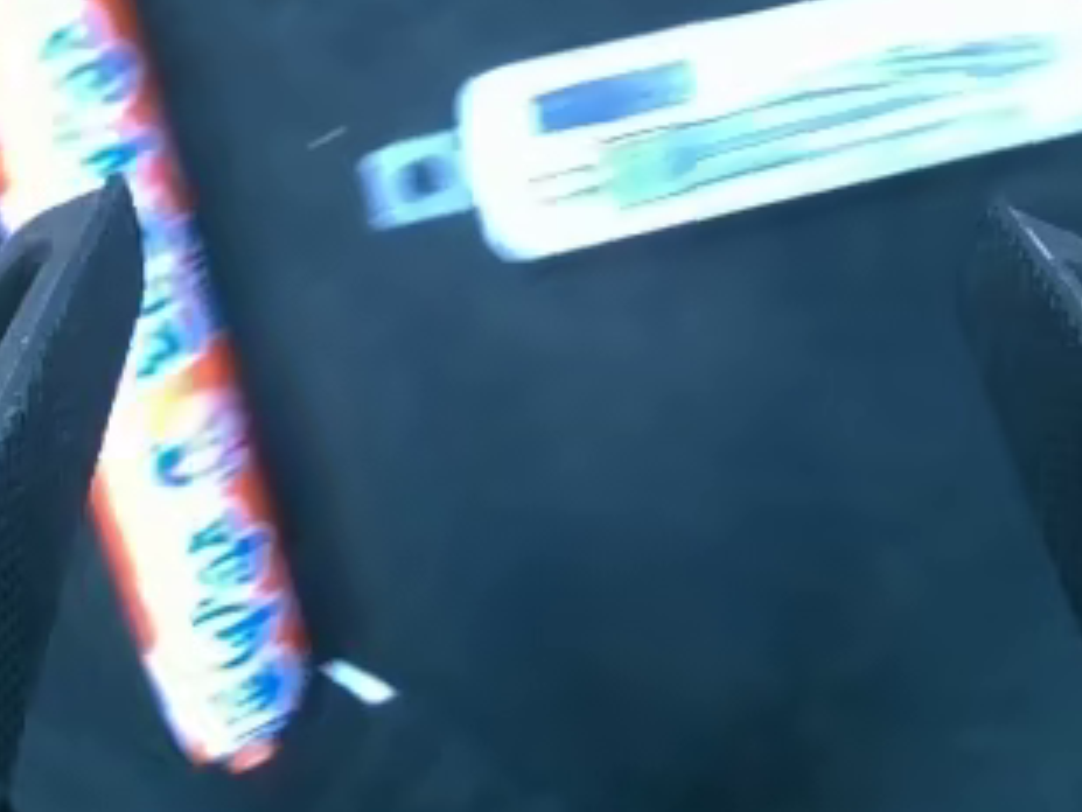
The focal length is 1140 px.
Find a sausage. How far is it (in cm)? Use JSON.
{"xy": [180, 411], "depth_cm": 20.3}
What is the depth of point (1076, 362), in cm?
10.2
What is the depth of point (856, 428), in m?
0.24
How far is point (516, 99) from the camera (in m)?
0.22
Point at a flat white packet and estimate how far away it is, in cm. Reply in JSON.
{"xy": [789, 92], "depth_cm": 21.7}
